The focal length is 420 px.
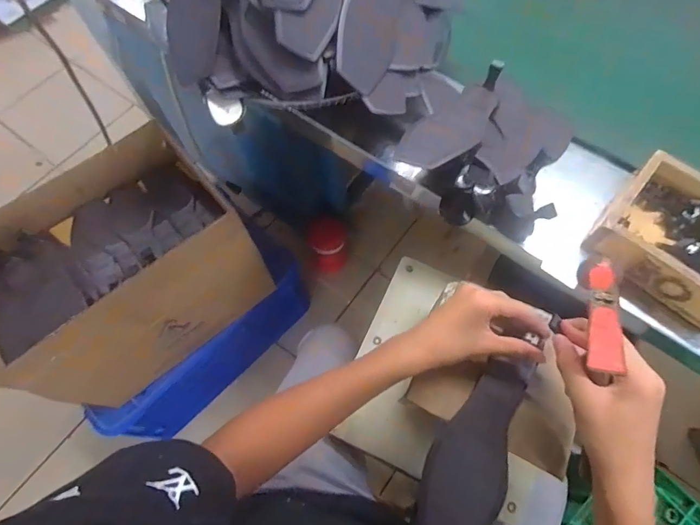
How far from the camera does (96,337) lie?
720mm

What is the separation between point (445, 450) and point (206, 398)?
87.4 cm

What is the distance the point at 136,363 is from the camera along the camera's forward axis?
2.728ft

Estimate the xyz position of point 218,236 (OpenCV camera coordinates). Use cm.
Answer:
(-24.8, -4.9, 79.6)

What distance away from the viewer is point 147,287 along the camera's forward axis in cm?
73.6

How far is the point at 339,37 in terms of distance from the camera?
1.663 feet

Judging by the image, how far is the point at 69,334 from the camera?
0.680 metres

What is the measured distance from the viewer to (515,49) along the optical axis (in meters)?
1.039

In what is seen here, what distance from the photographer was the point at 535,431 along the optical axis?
0.432 metres

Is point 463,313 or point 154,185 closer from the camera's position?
point 463,313

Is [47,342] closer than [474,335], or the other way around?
[474,335]

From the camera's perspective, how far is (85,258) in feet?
2.502

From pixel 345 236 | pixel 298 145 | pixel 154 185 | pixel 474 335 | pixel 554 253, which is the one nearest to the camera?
pixel 474 335

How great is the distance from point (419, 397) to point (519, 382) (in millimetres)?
106

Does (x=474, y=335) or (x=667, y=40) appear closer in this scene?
(x=474, y=335)

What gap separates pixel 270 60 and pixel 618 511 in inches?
22.47

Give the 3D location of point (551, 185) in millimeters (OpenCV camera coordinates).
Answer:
(303, -115, 625)

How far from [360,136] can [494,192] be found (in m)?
0.254

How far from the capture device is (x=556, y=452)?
42.9cm

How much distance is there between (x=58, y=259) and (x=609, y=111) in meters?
1.253

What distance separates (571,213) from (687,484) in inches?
40.99

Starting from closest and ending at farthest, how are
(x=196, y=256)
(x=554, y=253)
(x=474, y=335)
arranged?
(x=474, y=335)
(x=554, y=253)
(x=196, y=256)

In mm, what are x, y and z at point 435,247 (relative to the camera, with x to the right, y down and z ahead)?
(267, -46, 1311)
